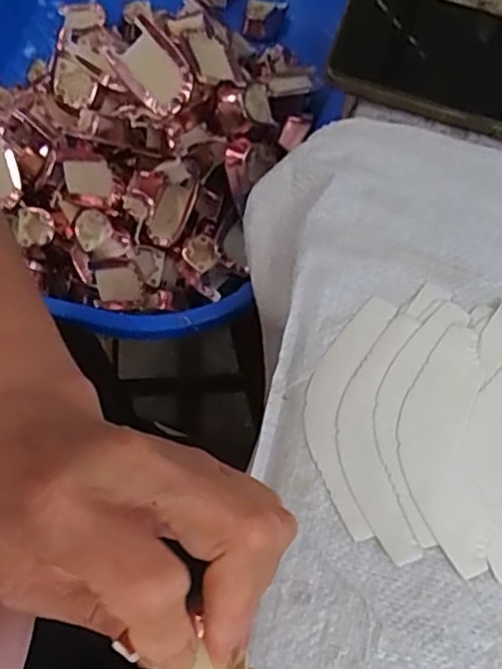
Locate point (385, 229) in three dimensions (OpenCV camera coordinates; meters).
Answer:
(0.070, -0.051, 0.342)

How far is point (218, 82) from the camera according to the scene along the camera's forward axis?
494 mm

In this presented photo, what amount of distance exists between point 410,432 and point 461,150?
0.167 metres

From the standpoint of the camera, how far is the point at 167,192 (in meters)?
0.516

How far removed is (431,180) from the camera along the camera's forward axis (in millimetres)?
356

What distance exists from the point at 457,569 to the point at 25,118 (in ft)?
1.719

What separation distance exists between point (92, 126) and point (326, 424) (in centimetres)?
31.6

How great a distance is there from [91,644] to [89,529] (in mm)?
171

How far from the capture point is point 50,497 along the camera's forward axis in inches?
6.37

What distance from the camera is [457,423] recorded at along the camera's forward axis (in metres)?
0.292

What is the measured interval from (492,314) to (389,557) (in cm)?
13.4

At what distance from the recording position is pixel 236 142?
1.636 feet

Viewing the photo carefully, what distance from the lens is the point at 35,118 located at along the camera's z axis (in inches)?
23.70

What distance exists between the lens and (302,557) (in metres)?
0.268

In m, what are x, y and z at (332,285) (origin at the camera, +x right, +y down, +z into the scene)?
(0.041, -0.022, 0.329)

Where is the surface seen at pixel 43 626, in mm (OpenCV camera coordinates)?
(-100, 140, 291)

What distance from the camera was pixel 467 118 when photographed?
0.369 metres
